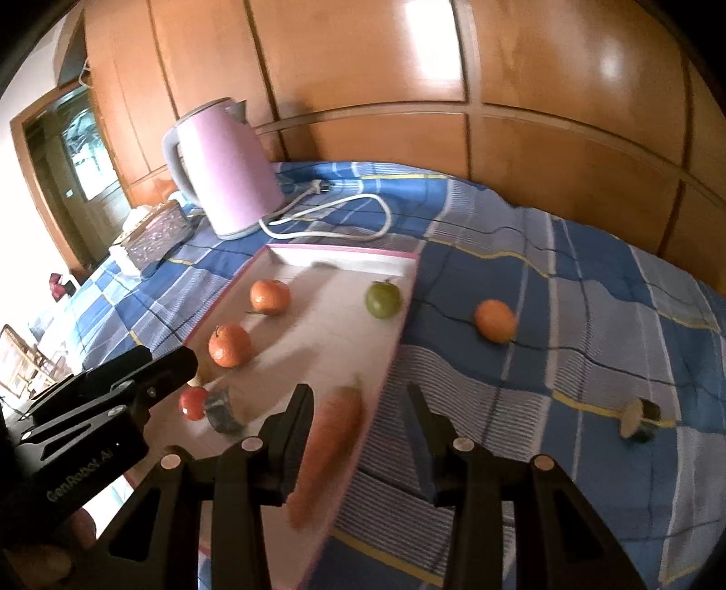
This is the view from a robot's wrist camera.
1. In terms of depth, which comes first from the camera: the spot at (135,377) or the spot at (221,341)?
The spot at (135,377)
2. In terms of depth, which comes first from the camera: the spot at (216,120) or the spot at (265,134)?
The spot at (216,120)
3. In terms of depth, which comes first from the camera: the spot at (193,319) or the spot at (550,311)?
The spot at (550,311)
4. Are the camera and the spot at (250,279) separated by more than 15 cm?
Yes
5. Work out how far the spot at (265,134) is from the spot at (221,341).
51.2 cm
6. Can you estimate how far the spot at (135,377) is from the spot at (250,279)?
22.1 cm
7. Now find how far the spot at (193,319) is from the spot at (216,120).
30.0 cm
